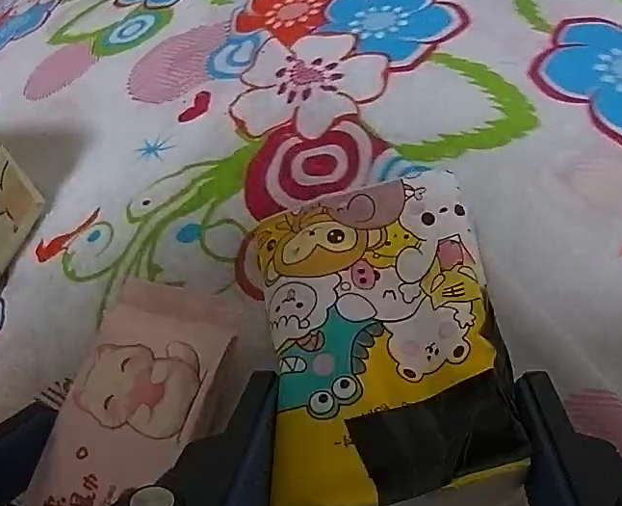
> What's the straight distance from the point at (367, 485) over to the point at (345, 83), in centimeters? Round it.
17 centimeters
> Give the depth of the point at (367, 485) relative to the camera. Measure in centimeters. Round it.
10 centimeters
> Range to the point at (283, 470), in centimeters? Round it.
10 centimeters
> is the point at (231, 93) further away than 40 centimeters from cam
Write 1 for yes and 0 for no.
0
